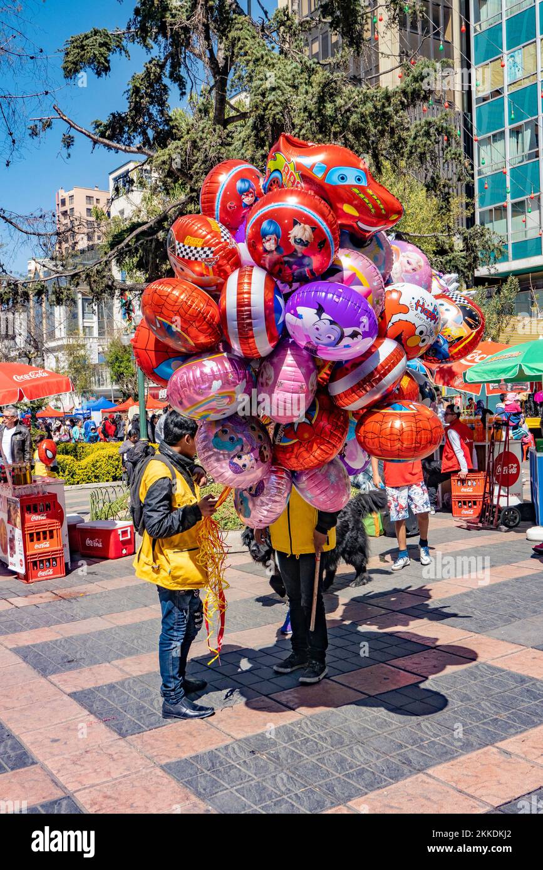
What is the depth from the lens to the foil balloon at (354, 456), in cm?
431.6
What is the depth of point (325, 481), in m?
4.012
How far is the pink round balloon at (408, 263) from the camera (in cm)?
423.0
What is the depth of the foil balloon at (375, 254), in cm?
399.0
